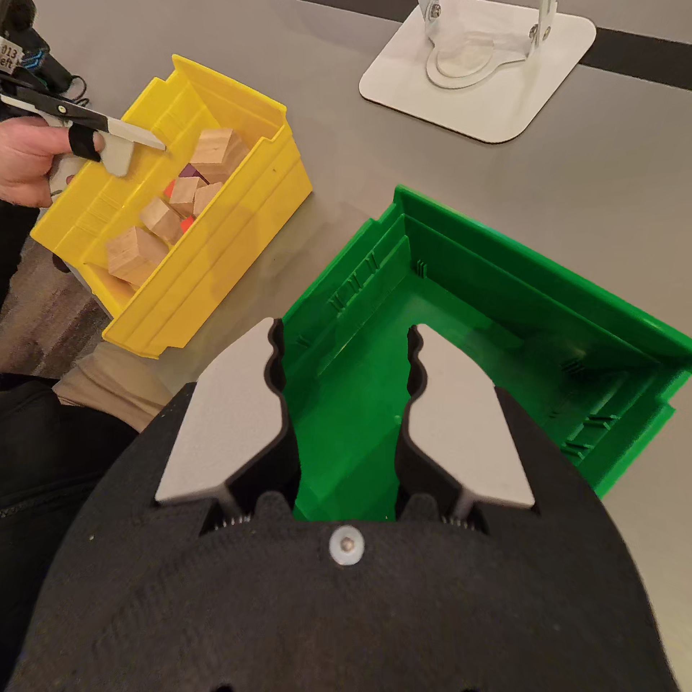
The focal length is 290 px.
Between the green box seen at <524, 269> and the floor seen at <48, 314>, which is nearer the lens?
green box

depth of the grey table seen at <374, 157>
(in millimetres) Just the number.
358

For this image, determine the depth of pixel <56, 341>. (in millimetres) Just the number.
1522

